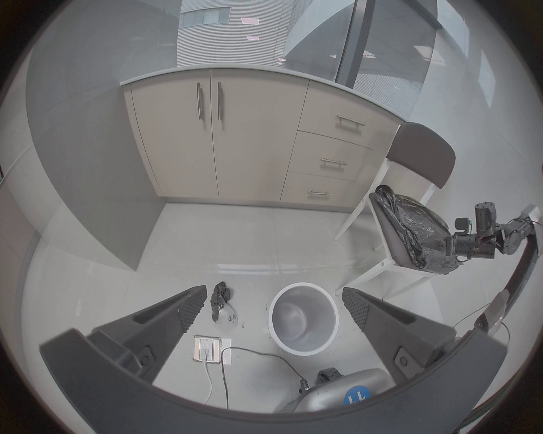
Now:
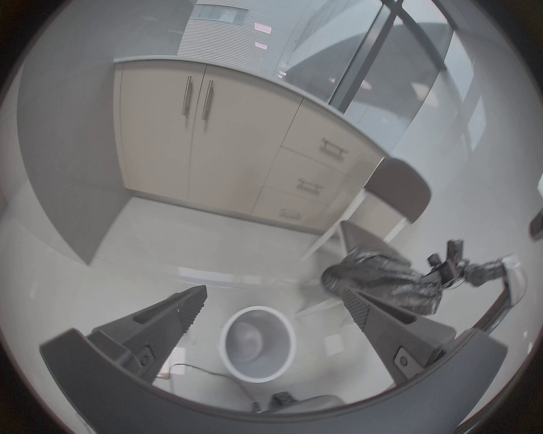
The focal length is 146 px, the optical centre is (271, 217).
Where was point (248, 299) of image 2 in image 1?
[288, 281]
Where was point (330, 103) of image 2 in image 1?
[337, 80]
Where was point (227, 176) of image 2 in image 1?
[252, 168]
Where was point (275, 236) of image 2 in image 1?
[306, 219]
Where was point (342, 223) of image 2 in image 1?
[370, 197]
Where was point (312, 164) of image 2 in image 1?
[331, 142]
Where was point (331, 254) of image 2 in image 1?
[364, 230]
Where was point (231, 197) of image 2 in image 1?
[259, 187]
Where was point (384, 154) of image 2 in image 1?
[401, 121]
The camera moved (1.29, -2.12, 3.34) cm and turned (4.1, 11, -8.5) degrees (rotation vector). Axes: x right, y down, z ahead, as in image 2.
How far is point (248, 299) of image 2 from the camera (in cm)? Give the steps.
Same point in image 1: (288, 281)
Lens distortion: too large to triangulate
Depth ≈ 65.0 cm
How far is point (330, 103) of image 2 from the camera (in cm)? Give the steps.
Same point in image 1: (337, 80)
Lens distortion: too large to triangulate
Depth ≈ 86.8 cm
